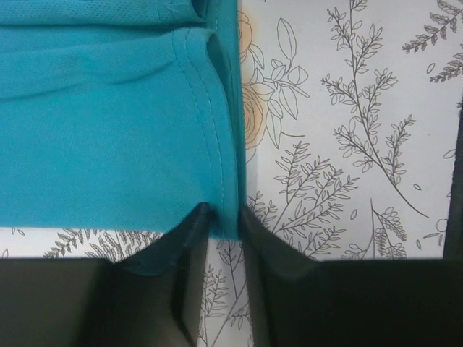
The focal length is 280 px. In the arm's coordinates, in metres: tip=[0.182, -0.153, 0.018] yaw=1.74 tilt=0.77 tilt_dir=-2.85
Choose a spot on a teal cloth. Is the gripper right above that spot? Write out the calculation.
Teal cloth: at (121, 112)
Going straight down, the gripper lands at: (223, 210)
Offset right in the picture: about -0.055 m
Offset up in the picture: about 0.051 m
Picture right, in the arm's axes = (cos(yaw), sin(yaw)) = (cos(1.74), sin(1.74)) = (-0.168, 0.986)
Picture up, in the arm's axes = (-sin(yaw), cos(yaw)) = (-0.986, -0.168)
Move = offset right * picture right + offset up * picture up = -0.055 * (-0.168, 0.986) + 0.051 * (-0.986, -0.168) = (-0.041, -0.063) m
Target = tip + move = (0.182, -0.153) + (-0.041, -0.063) = (0.141, -0.216) m
Distance to move = sqrt((-0.041)^2 + (-0.063)^2) = 0.075 m
Lined up (within 0.02 m)? 0.075 >= 0.02, so no
